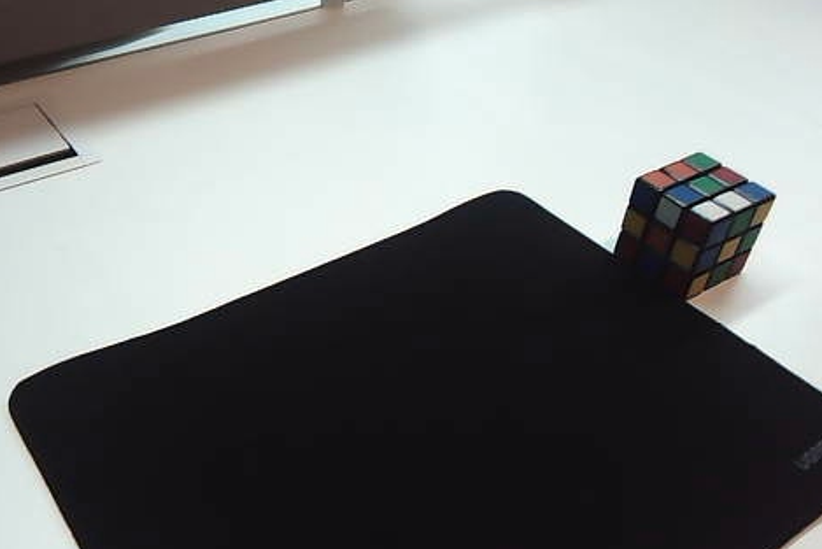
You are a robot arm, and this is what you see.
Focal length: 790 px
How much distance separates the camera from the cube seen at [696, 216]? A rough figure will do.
Approximately 0.45 m.
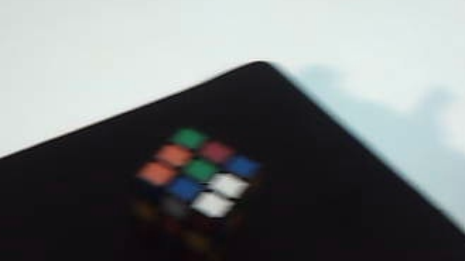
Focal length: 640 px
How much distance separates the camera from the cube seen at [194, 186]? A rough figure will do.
Approximately 0.38 m.
